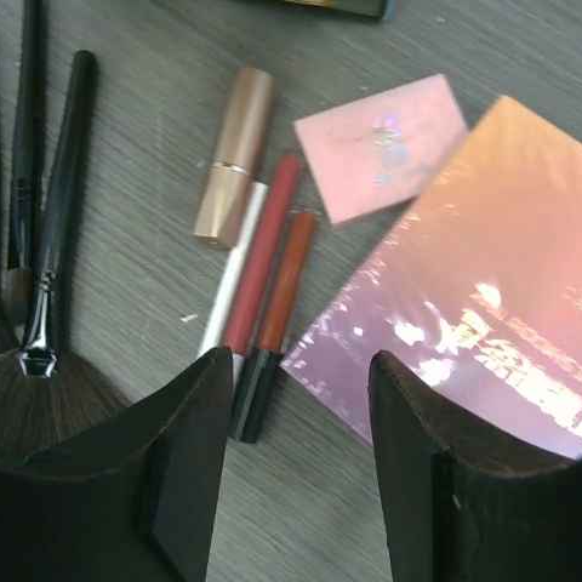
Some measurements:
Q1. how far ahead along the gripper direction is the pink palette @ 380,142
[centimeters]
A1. about 12.0 cm

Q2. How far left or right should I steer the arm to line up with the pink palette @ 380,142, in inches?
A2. right 1.4 in

